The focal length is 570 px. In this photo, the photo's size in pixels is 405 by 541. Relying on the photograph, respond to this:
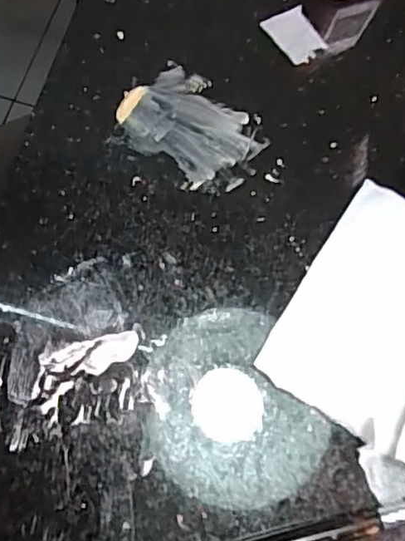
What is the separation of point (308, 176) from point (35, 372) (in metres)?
0.136

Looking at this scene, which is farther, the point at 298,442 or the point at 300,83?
the point at 300,83

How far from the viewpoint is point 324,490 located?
0.688ft

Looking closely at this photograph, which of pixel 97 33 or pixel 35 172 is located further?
pixel 97 33

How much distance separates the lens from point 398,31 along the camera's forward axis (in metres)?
0.278

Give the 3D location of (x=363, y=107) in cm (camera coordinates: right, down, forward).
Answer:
(7.3, -7.4, 25.9)

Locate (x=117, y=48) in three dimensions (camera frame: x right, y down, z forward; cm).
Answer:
(-3.9, -10.3, 25.1)

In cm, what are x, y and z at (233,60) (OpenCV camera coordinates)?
(1.5, -9.8, 25.6)

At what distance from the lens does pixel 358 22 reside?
0.281m

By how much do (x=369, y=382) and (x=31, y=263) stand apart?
131 mm

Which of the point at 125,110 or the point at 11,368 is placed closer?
the point at 11,368

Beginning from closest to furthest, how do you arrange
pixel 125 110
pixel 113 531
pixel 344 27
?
pixel 113 531 → pixel 125 110 → pixel 344 27

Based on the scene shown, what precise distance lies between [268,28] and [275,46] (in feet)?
0.041

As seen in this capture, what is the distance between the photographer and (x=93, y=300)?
214 mm

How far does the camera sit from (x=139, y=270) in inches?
8.68

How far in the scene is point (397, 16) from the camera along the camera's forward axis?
280mm

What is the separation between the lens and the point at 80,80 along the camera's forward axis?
0.785 ft

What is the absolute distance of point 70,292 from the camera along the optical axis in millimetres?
213

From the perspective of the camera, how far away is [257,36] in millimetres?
265

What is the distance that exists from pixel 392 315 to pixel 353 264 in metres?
0.023

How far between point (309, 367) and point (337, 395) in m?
0.013

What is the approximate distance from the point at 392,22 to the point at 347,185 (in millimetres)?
100

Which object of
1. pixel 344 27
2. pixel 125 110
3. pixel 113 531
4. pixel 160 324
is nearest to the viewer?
pixel 113 531
